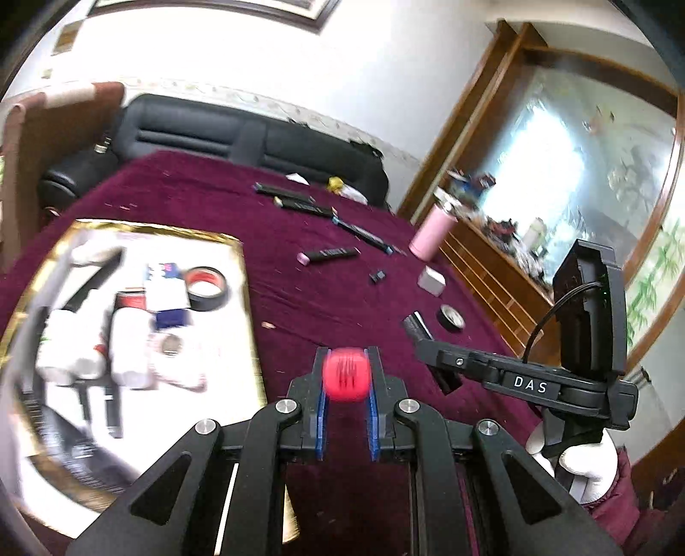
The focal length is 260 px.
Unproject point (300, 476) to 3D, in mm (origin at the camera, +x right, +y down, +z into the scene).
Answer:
(-33, 145, 166)

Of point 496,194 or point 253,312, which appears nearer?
point 253,312

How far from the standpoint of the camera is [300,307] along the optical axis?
1.062 feet

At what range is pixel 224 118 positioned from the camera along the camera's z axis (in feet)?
3.649

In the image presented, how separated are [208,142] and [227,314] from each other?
136.3 cm

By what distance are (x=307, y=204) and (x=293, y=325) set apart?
1.211 ft

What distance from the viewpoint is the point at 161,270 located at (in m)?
0.211

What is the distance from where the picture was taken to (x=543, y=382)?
10.1 centimetres

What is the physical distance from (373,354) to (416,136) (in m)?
2.023

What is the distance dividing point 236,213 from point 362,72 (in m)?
1.569

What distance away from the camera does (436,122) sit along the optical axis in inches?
63.16

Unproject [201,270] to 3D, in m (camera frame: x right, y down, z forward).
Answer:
(-0.158, -0.022, 0.262)

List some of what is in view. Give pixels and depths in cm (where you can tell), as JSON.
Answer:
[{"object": "red-capped marker", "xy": [346, 380], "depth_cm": 9.2}, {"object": "gold-rimmed tray", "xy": [253, 325]}]

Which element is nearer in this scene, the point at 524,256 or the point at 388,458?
the point at 388,458

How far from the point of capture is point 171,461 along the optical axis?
0.047 m

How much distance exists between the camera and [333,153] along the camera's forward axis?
145.8 cm

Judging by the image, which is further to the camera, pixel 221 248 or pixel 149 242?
pixel 221 248

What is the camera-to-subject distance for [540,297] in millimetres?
862
